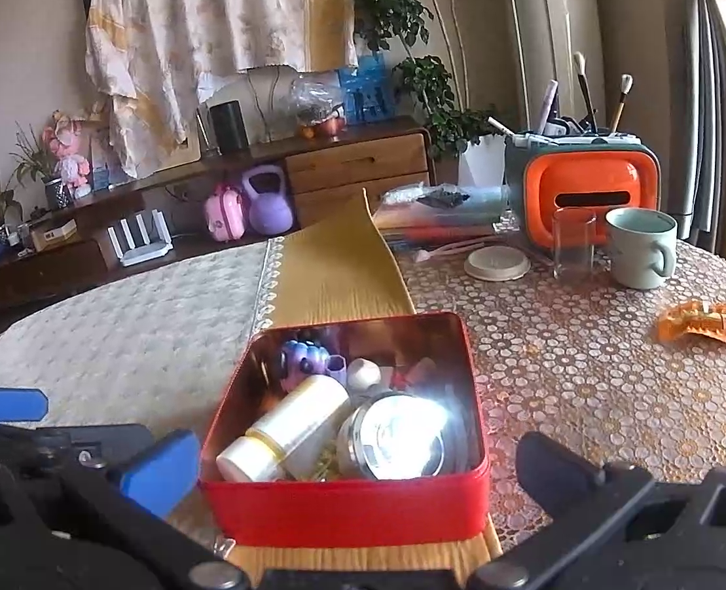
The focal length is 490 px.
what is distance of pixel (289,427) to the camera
32.5 centimeters
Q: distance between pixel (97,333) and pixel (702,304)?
76.4 centimeters
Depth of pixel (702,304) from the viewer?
41.2 centimeters
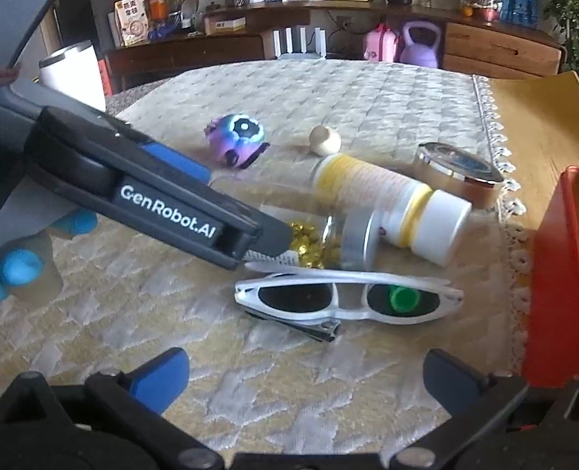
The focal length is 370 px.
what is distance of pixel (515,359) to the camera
16.8 centimeters
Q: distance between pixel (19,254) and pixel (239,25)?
190.5 centimeters
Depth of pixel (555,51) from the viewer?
106.3 centimeters
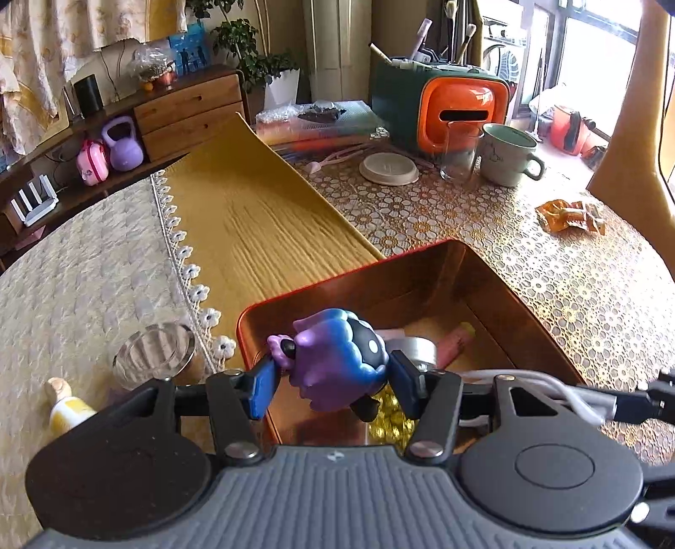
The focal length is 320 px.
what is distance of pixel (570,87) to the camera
161.6 centimeters
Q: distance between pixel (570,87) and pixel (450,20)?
162.6 centimeters
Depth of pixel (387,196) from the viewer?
38.8 centimeters
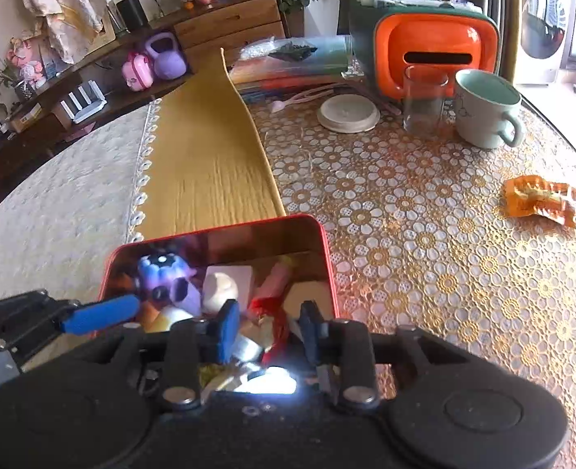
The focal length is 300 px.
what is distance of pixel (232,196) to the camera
33.3 centimeters
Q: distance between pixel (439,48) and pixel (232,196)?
31.5 centimeters
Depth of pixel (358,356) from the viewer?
7.3 centimeters
